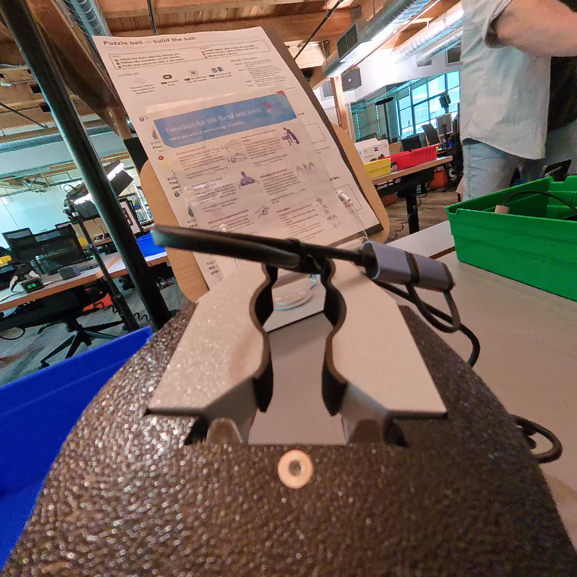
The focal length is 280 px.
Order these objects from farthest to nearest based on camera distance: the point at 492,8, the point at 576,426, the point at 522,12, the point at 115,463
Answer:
the point at 492,8, the point at 522,12, the point at 576,426, the point at 115,463

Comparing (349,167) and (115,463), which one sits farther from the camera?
(349,167)

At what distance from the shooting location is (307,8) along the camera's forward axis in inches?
177.42

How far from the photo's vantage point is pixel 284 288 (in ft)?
1.891

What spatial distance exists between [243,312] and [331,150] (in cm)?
44.0

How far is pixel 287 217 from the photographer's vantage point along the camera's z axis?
408mm

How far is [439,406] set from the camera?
64mm

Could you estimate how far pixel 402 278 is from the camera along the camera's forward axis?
4.49 inches

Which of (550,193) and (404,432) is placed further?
(550,193)

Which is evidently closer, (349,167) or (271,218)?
(271,218)

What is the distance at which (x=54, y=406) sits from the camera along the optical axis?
30.2cm

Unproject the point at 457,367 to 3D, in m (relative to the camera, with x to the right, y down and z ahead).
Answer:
(0.045, 0.021, 0.073)

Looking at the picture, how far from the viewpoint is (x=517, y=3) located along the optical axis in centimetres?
69.3

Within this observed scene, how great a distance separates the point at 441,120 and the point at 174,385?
18.433 ft

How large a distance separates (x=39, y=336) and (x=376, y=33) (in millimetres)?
6191

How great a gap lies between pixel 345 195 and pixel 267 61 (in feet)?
0.934

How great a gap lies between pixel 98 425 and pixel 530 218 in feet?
1.443

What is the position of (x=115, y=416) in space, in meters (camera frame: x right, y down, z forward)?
(-0.038, 0.028, 0.064)

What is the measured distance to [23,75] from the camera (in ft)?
14.096

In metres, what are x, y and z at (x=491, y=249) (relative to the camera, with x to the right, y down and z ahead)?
(0.312, -0.060, 0.411)

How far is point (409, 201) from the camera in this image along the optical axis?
7.685ft

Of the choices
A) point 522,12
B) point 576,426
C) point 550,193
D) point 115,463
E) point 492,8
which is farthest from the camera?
point 492,8

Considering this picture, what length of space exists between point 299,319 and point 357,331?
0.379 metres
